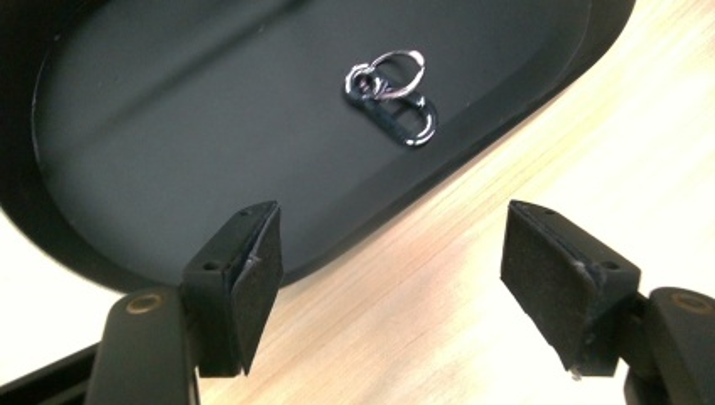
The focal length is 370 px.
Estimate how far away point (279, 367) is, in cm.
15.9
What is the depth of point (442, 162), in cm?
17.8
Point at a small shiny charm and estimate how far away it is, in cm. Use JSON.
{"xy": [371, 91], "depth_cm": 17.5}
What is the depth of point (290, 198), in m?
0.166
